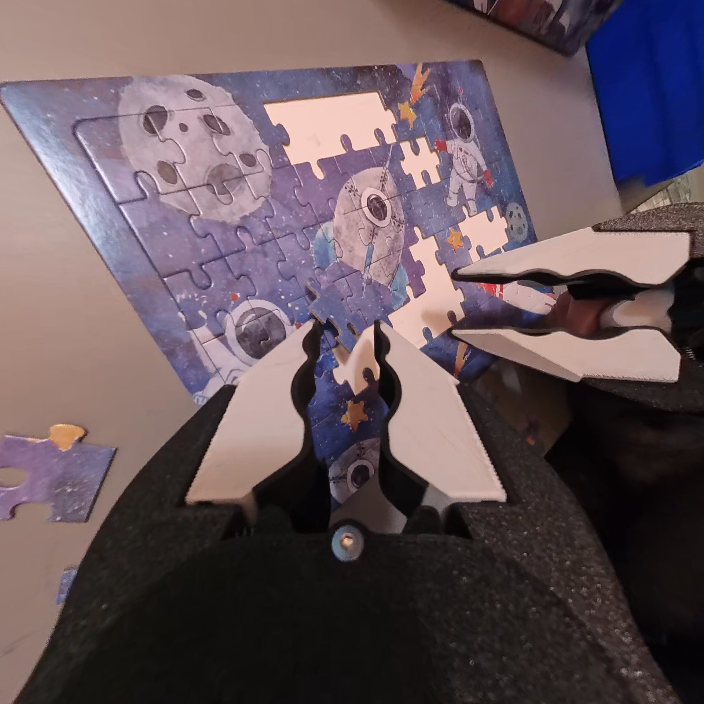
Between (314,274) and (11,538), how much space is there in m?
0.153

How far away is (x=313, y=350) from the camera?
121 millimetres

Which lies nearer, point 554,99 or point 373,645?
point 373,645

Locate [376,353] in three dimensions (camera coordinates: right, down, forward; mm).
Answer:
(12, 1, 143)

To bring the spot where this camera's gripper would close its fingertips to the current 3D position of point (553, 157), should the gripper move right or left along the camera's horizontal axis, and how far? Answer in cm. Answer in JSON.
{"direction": "right", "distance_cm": 19.7}

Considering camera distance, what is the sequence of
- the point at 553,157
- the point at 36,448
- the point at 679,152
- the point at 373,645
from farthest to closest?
1. the point at 679,152
2. the point at 553,157
3. the point at 36,448
4. the point at 373,645

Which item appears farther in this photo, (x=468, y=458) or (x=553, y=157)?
(x=553, y=157)

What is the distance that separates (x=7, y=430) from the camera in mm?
100

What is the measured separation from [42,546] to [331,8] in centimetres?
29.0

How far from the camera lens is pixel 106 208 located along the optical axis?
0.379 ft

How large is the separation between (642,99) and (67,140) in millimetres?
504

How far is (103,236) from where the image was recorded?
115 millimetres

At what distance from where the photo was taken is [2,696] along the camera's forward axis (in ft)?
0.319

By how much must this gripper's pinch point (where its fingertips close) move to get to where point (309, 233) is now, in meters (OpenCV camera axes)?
(-0.023, -0.049, 0.006)

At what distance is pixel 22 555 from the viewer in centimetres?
10.1

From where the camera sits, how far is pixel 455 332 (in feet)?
0.513

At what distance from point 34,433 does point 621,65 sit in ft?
1.872

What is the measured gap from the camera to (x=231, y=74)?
0.462 feet

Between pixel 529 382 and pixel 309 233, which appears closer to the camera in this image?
pixel 309 233

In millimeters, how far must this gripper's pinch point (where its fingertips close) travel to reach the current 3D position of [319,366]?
29

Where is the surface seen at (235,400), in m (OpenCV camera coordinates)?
(-0.034, 0.014, 0.087)

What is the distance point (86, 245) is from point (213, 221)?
4.8cm

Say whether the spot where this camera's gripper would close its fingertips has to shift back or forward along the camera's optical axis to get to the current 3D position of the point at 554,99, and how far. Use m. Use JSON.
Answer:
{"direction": "forward", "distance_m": 0.144}

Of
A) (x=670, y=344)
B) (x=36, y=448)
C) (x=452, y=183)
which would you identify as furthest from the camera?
(x=452, y=183)

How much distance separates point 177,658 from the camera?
1.56 inches

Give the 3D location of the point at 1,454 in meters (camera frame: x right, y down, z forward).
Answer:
(-0.118, 0.034, 0.099)

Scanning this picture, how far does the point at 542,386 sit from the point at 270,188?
0.268 metres
